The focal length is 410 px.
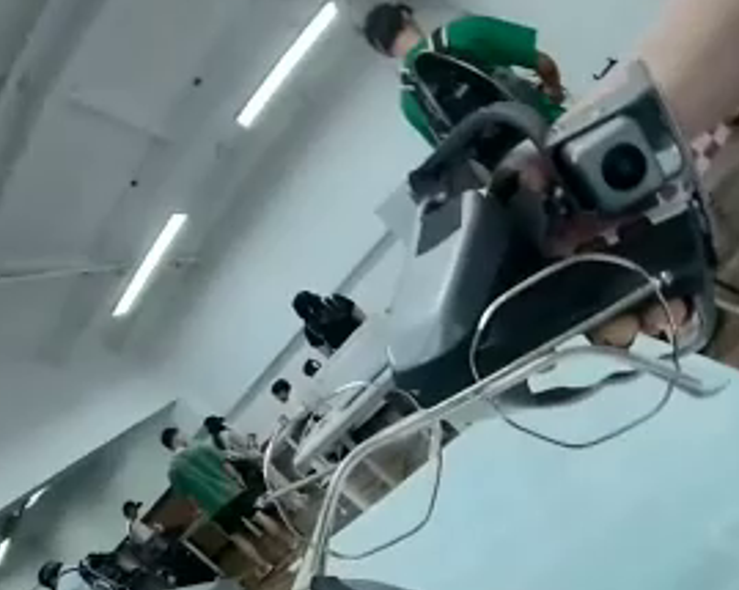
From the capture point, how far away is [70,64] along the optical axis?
2042 millimetres

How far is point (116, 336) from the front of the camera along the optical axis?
477.8 cm

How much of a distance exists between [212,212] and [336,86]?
6.702ft

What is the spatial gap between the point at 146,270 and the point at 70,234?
0.78 metres

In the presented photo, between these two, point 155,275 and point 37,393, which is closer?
point 37,393

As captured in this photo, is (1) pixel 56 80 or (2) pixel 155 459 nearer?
(1) pixel 56 80

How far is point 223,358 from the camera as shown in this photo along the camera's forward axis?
16.552 ft

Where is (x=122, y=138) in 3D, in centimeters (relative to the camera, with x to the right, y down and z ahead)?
(-198.8, -141.3, 309.0)

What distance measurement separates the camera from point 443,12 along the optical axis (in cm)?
410.3

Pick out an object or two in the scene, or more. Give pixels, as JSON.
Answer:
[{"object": "glasses", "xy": [542, 333]}]

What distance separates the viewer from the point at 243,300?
5.00 metres

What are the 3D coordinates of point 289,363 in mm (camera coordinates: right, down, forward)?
(-977, 844, 5063)

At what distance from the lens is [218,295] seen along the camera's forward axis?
499.0 cm

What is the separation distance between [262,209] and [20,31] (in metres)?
3.23

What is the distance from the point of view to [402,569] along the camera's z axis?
53.0cm

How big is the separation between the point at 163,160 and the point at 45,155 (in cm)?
131.0

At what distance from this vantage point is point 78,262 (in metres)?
3.40

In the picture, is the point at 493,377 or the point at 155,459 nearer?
the point at 493,377
